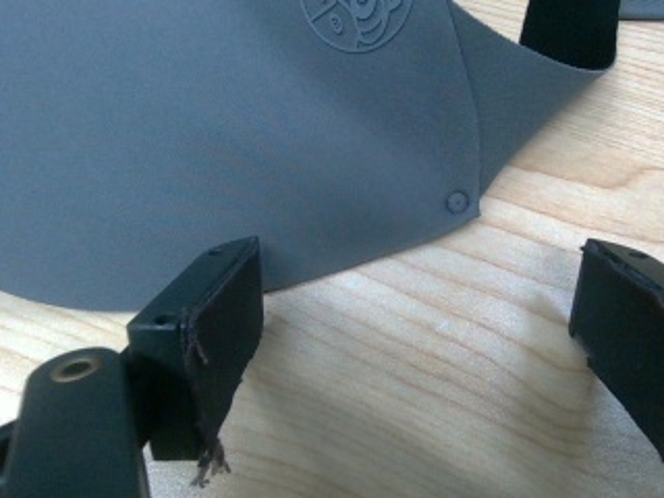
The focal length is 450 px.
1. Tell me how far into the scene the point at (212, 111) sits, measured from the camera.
10.5 centimeters.
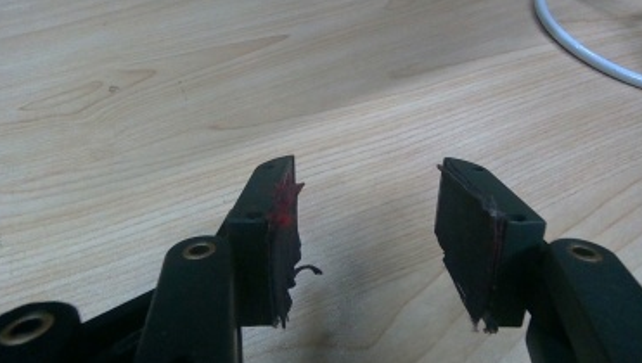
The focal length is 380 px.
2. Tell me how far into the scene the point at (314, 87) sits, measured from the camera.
18.3 centimeters.
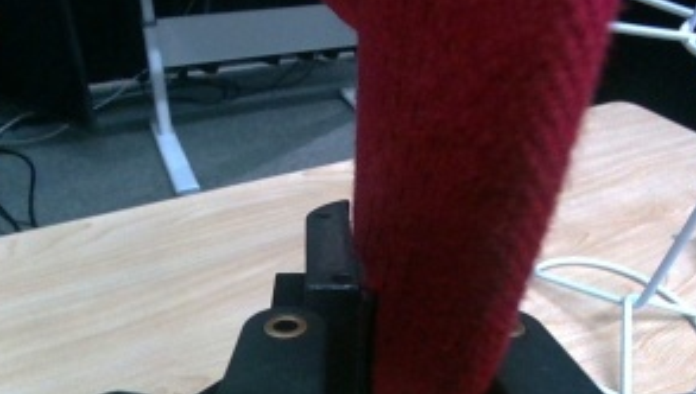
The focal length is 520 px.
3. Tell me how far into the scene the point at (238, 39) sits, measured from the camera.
165.5 centimeters.
